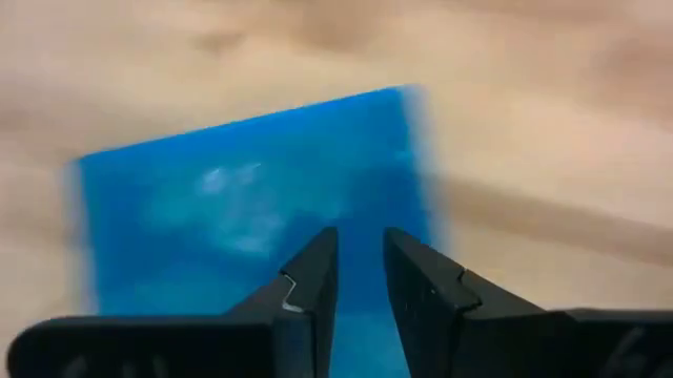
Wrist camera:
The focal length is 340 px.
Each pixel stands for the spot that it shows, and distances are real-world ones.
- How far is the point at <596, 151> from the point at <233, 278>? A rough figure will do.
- 17 centimetres
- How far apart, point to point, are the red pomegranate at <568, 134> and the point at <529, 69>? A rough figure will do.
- I can't find the red pomegranate in this picture.
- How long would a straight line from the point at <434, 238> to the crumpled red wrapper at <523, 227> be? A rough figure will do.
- I can't answer that: there isn't a crumpled red wrapper in the photo.
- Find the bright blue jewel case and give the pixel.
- <242, 210>
